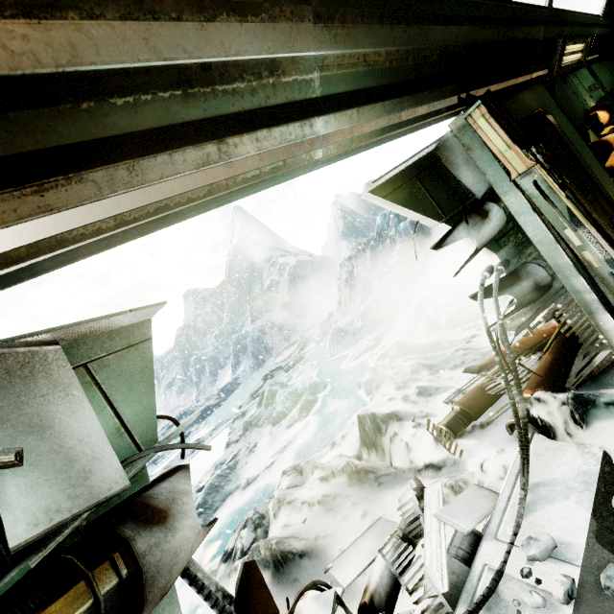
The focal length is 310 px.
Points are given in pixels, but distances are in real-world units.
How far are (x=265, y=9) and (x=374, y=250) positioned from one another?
2007 centimetres

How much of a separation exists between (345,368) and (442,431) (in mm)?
10281

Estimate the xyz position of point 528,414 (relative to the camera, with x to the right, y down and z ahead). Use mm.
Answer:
(2029, 990, 2816)

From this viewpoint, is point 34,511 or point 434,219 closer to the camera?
point 34,511

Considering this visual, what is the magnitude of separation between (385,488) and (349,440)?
8.22ft

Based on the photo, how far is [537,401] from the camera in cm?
280

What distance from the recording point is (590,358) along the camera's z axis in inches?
116

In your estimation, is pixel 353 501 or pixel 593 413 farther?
pixel 353 501

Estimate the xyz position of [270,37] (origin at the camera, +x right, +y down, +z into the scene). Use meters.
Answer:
(-0.13, -0.95, 1.08)

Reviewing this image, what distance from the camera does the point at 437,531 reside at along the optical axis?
2.49 meters

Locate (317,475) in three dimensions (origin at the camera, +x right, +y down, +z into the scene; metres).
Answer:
(0.19, 3.11, 5.66)

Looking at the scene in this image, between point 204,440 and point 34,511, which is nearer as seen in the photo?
point 34,511

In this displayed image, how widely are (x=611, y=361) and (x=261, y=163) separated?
369 cm

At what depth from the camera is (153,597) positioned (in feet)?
3.33

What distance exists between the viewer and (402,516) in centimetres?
286

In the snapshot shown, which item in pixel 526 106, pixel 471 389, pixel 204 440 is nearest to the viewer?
pixel 526 106

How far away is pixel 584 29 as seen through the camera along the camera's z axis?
14.8ft

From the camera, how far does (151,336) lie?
183 centimetres

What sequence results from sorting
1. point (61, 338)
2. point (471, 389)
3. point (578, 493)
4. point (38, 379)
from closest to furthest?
point (38, 379) < point (61, 338) < point (578, 493) < point (471, 389)

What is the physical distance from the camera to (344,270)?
2702 cm

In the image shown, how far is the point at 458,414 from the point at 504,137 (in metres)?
2.97

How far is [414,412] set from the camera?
15.4ft

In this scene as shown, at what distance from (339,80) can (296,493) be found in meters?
5.54
